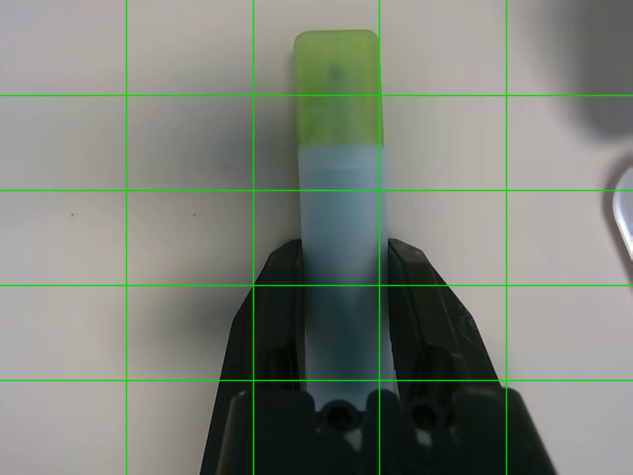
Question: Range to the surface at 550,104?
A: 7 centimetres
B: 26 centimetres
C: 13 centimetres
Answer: C

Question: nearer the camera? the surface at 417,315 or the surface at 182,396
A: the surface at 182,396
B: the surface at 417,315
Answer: B

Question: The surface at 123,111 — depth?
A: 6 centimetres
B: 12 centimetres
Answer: B

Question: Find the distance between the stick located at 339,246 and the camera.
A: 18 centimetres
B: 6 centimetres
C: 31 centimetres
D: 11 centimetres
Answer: D

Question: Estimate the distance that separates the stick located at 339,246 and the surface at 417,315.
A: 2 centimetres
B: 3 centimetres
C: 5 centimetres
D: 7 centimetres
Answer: B

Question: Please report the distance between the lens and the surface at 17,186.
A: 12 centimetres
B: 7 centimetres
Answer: A

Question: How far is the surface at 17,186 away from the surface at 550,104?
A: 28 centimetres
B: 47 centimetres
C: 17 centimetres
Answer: C

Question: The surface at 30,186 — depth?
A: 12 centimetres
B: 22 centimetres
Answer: A

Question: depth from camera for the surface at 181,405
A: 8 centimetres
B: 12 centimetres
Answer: B

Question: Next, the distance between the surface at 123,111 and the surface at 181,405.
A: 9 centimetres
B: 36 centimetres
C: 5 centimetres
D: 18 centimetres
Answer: A

